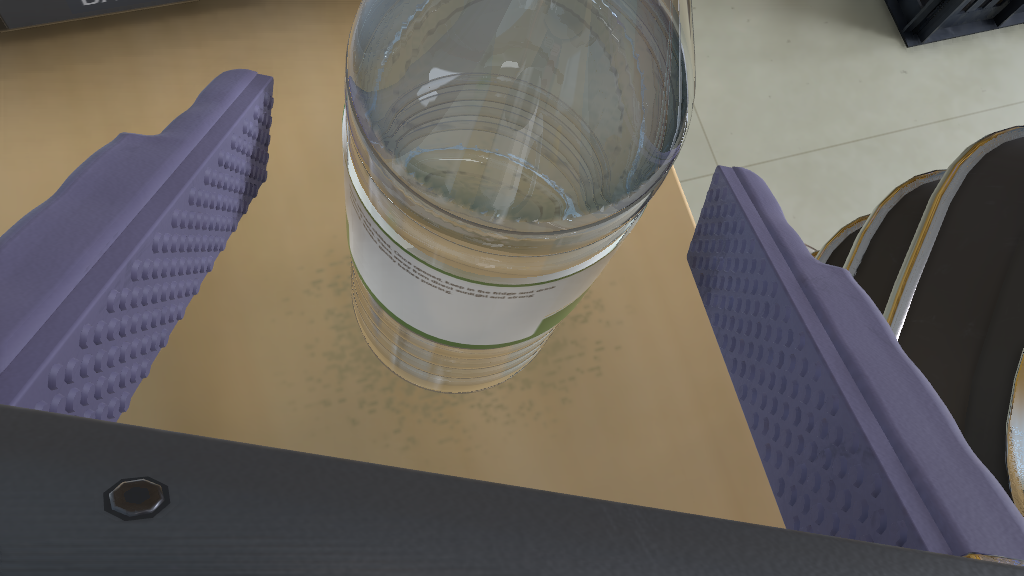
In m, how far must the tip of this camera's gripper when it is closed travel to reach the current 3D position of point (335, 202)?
0.11

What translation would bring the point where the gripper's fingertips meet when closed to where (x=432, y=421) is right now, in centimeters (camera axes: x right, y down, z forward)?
(-1.9, 6.6, 7.5)

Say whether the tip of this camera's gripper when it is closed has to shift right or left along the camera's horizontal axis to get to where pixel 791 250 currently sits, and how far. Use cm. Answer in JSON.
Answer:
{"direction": "right", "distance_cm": 5.5}

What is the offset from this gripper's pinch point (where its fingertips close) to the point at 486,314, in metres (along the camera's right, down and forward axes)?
(-0.001, 0.032, -0.009)

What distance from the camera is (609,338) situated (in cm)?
29.8

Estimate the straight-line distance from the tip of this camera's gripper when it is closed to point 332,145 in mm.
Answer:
114

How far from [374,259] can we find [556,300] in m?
0.04

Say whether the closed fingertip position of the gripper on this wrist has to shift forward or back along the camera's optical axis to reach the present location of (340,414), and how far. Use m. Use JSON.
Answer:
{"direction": "forward", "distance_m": 0.071}

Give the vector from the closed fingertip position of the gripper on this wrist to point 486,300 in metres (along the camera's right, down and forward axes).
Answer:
(0.000, 0.029, -0.018)

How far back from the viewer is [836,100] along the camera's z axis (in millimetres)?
1313

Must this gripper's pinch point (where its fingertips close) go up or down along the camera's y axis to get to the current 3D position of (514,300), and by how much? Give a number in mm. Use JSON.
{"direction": "down", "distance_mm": 29}

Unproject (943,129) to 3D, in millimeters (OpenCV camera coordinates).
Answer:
(615, -226, 1326)

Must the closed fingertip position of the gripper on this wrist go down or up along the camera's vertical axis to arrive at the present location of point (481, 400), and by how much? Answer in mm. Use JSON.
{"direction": "down", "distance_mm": 61}

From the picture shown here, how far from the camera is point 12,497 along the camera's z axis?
0.07 metres

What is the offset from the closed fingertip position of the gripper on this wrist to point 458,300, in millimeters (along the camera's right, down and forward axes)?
(-6, 29, -15)

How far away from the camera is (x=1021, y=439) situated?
459mm

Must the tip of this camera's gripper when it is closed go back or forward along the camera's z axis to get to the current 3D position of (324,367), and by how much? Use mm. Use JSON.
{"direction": "forward", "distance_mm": 75}

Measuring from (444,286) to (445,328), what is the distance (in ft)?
0.09

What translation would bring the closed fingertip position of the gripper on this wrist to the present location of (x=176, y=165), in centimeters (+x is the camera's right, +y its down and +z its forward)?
(-4.8, 0.7, -5.9)

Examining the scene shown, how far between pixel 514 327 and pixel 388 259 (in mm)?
36
